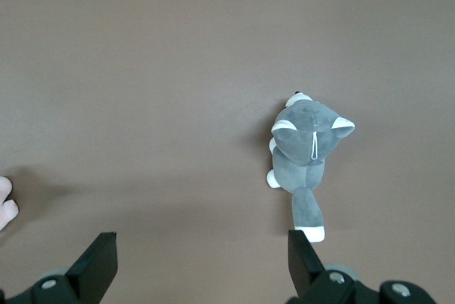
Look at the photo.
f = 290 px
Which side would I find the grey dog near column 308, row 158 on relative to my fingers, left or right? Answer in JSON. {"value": "right"}
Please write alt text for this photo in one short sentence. A grey and white plush animal lies on a plain beige-grey surface above two black gripper fingers.
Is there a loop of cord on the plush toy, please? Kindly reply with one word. Yes
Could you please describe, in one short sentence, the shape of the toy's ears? The ears are roughly triangular.
